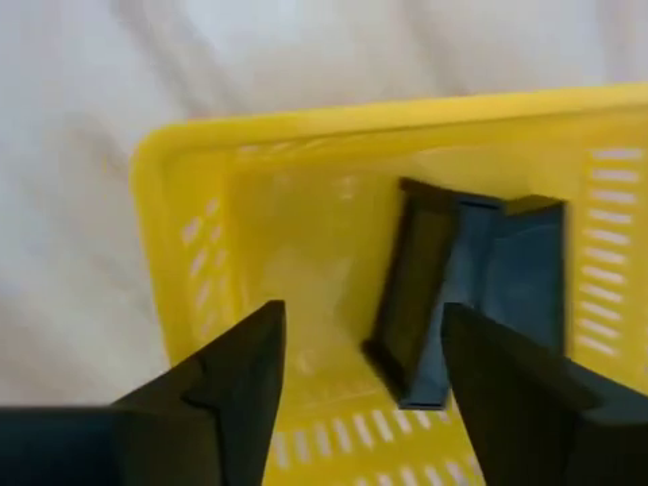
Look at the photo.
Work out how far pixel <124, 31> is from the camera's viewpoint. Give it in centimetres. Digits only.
11.5
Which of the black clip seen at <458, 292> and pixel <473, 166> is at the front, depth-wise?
black clip seen at <458, 292>
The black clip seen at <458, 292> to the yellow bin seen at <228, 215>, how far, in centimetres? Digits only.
7.1
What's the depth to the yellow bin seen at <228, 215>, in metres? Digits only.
0.132
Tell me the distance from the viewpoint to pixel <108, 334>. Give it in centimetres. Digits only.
13.3
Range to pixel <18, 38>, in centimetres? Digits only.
11.0
